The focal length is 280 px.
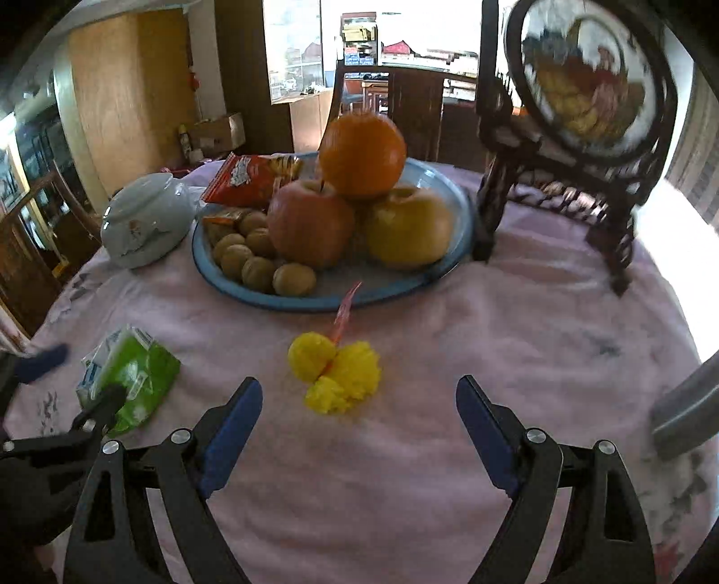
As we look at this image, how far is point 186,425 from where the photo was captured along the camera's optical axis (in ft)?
0.49

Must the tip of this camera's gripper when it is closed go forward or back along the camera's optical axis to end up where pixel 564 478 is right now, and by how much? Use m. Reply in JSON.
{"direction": "back", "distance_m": 0.073}

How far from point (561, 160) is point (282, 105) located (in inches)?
79.83

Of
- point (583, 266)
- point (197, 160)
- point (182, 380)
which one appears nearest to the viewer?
point (182, 380)

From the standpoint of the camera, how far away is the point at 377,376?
164 mm

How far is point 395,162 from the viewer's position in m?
0.19

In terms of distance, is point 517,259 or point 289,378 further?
point 517,259

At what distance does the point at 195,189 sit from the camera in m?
0.36

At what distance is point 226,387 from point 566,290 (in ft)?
1.07

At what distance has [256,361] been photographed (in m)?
0.19

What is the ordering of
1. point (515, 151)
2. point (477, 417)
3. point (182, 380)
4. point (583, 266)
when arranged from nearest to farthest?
1. point (477, 417)
2. point (182, 380)
3. point (515, 151)
4. point (583, 266)

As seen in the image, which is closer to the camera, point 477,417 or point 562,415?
point 477,417

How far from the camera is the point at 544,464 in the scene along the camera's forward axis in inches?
2.20

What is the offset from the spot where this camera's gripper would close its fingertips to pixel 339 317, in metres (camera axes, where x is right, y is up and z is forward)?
(-0.016, 0.028, 0.057)

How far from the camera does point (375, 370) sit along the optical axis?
162 mm

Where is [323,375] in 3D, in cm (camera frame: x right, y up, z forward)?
(-2.1, -3.9, 15.2)

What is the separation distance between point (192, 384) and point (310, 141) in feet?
7.83

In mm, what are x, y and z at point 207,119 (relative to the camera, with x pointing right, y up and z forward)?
(-1204, 1455, 1554)

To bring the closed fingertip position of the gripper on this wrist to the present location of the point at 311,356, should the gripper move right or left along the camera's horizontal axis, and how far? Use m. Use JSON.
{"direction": "left", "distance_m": 0.029}

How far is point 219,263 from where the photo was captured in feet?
0.77

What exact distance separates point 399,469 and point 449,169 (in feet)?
1.42

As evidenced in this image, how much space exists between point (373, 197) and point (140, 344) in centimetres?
21.5

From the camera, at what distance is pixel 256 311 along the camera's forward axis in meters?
0.22

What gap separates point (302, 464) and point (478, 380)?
0.420 ft

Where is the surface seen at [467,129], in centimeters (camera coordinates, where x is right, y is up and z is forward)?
(36.5, 60.2, 75.7)

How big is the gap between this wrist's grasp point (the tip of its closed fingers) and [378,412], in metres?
0.05

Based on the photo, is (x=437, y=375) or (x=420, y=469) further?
(x=437, y=375)
